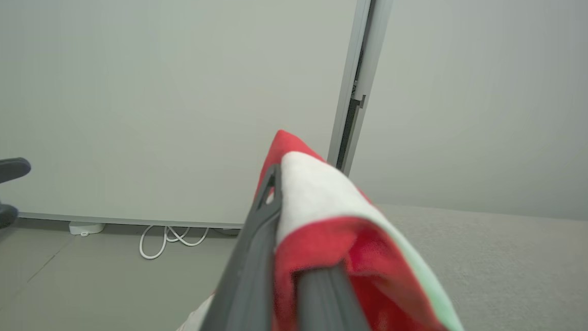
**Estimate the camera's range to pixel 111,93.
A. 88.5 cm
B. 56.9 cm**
B

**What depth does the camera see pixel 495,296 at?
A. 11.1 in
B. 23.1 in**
A

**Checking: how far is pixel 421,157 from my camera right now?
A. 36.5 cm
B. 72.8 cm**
B

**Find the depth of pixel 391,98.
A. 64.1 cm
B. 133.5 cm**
A

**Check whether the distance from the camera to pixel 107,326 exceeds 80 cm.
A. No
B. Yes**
A

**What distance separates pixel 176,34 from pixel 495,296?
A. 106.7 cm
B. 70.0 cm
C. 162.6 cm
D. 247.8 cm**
B

